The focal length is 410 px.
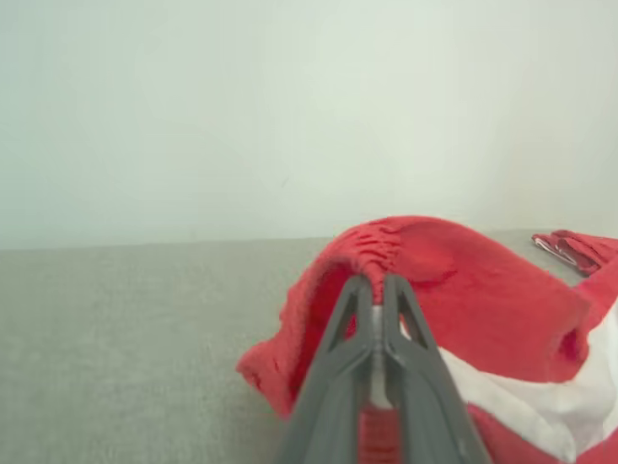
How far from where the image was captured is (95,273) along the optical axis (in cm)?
33.6

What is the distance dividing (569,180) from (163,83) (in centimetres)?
78.5

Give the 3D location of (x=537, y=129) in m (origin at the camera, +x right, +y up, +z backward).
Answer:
(0.428, 0.194, -0.740)

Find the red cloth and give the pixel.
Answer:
(494, 310)

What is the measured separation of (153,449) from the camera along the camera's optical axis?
0.20 metres

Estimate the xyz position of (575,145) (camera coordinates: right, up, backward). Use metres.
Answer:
(0.540, 0.179, -0.786)

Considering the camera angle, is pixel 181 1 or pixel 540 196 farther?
pixel 540 196

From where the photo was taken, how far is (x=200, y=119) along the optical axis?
1.826 feet

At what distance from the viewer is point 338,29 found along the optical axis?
0.56m

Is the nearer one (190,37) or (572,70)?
(190,37)

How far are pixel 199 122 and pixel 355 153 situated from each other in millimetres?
229

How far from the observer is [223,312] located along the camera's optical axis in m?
0.30

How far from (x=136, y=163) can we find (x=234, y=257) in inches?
9.75

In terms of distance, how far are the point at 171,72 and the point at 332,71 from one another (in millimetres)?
206

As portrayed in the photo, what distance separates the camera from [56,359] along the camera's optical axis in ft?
0.81

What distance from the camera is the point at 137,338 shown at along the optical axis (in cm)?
26.9

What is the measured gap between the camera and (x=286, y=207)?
25.41 inches

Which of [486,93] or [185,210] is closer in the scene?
[185,210]
